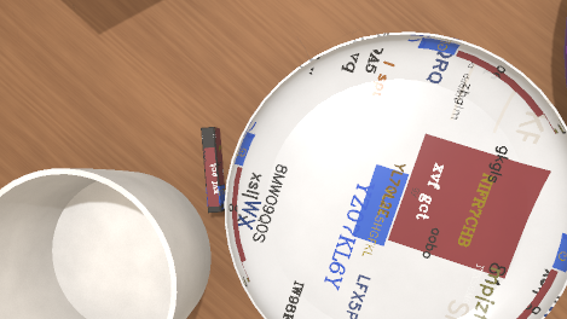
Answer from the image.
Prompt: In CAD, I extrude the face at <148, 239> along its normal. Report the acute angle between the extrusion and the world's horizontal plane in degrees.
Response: 90 deg

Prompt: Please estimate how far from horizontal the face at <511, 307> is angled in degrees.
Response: 32 deg

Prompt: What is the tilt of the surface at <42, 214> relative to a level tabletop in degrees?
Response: 87 deg

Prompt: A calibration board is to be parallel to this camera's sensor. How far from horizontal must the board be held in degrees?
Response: 6 deg

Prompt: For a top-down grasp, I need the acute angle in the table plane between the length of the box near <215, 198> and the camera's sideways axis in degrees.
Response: 86 deg

